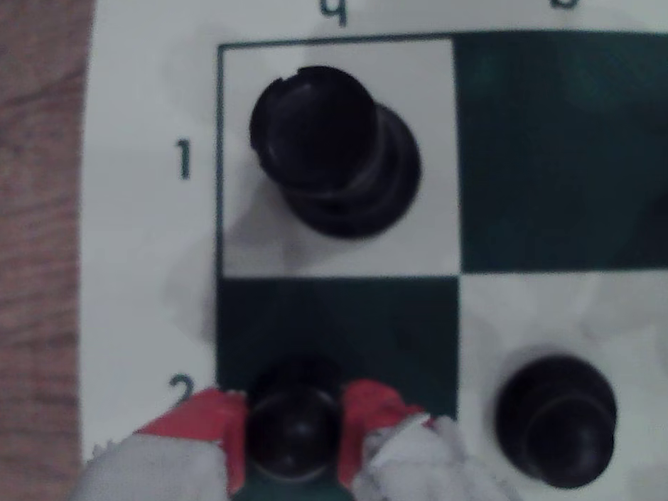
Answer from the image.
Tell me the distance from the viewpoint to the spot at x=538, y=453. Measure in m. Round it.
0.10 m.

Along the viewing direction, how far away is the spot at x=293, y=177, in m? Round it.
0.10 m.

What's the depth to the black pawn @ x=293, y=432, in m? Round it.
0.11 m.

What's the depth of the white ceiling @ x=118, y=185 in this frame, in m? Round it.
I don't see any white ceiling in this image.

